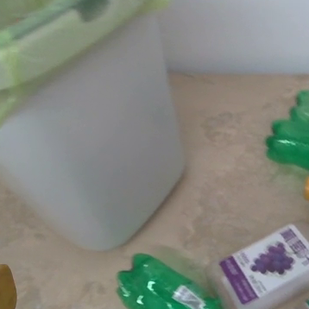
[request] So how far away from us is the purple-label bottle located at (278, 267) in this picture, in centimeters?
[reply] Approximately 33.3 centimetres.
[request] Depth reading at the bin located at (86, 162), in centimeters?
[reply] Approximately 33.1 centimetres.
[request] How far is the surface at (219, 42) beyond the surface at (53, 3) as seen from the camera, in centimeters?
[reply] Approximately 40.2 centimetres.
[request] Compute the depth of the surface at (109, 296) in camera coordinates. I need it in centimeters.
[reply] Approximately 40.6 centimetres.
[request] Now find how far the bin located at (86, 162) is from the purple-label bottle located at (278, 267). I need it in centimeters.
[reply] Approximately 21.7 centimetres.
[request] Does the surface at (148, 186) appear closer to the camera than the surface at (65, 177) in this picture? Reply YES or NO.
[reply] NO.
